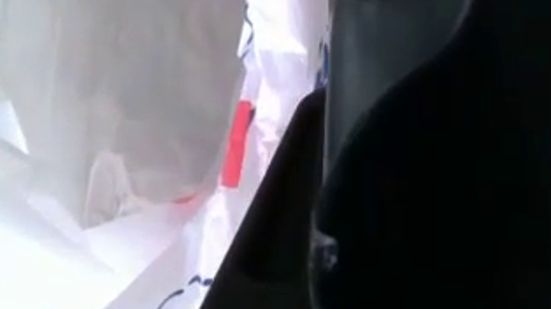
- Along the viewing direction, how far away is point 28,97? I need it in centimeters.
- Approximately 34.1 cm.
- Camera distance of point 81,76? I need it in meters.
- Approximately 0.350 m.
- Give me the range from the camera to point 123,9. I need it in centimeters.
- Approximately 34.0 cm.
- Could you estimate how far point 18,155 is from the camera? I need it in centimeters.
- Approximately 32.1 cm.
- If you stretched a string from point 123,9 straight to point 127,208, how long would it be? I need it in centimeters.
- Approximately 11.3 cm.
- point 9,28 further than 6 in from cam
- Yep.
